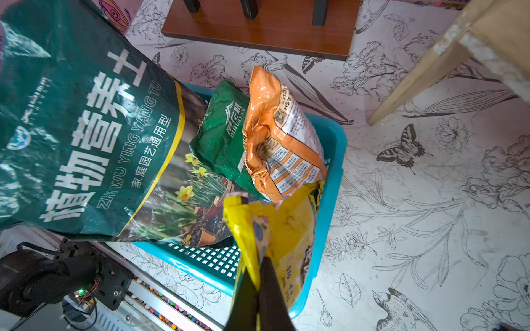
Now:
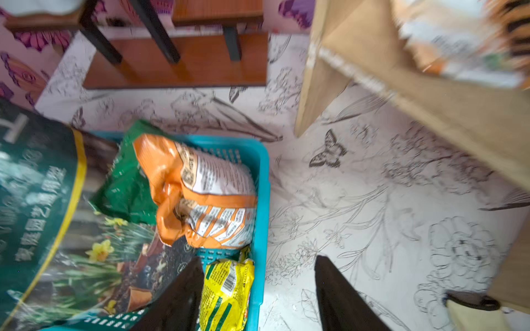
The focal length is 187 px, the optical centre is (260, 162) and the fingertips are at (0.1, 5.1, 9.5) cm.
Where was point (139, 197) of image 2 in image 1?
[222, 152]
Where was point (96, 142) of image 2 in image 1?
[190, 96]
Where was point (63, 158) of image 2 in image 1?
[170, 108]
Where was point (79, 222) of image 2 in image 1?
[174, 166]
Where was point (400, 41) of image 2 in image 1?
out of view
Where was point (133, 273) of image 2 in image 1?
[205, 217]
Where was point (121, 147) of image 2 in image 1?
[210, 103]
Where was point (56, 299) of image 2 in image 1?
[154, 223]
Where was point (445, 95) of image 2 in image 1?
out of view
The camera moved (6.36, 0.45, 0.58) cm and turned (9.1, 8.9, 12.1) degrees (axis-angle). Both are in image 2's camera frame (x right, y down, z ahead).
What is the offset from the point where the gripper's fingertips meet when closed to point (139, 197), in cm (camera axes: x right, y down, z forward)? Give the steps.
Same point in image 1: (222, 152)
Lens distortion: small
With the camera's turn undone = (222, 152) rotated by (-9.1, -8.9, -12.1) degrees = (192, 194)
Disparity in x = 192 - 139 = 53 px
Pixels from centre = 192 - 260 = -68 px
Depth = (focal length * move right - pixels from centre * move ahead) / disparity = (187 * 6.36 - (-68) * 0.58) / 53 = (1189.32 - (-39.44)) / 53 = 1228.76 / 53 = 23.2 cm
Right of the camera ~ -15.1 cm
Down from the camera ~ 4.1 cm
From the fingertips = (right, down, depth) - fingertips = (-15.1, 4.1, 23.2) - (0.1, 5.1, 9.5) = (-15.2, -1.0, 13.7) cm
If I closed now, would that point be between the fingertips? no
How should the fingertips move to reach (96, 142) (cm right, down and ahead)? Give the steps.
Same point in image 1: (190, 96)
Lens distortion: small
With the camera's turn undone = (190, 96) rotated by (-9.1, -8.9, -12.1) degrees = (148, 144)
Disparity in x = 148 - 96 = 52 px
Pixels from centre = 148 - 260 = -112 px
Depth = (focal length * move right - pixels from centre * move ahead) / disparity = (187 * 6.36 - (-112) * 0.58) / 52 = (1189.32 - (-64.96)) / 52 = 1254.28 / 52 = 24.1 cm
Right of the camera ~ -21.2 cm
Down from the camera ~ -2.4 cm
From the fingertips = (right, down, depth) - fingertips = (-21.2, -2.4, 24.1) - (0.1, 5.1, 9.5) = (-21.3, -7.5, 14.6) cm
If I closed now, would that point be between the fingertips? no
